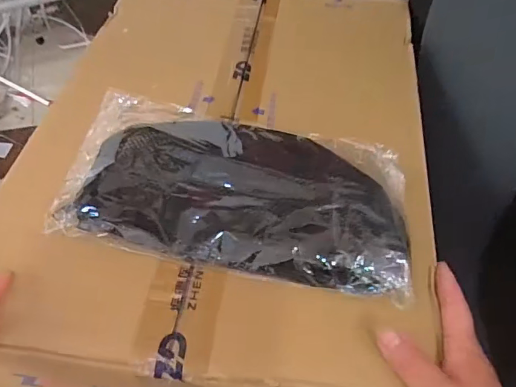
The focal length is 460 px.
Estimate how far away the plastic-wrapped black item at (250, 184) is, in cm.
40.7
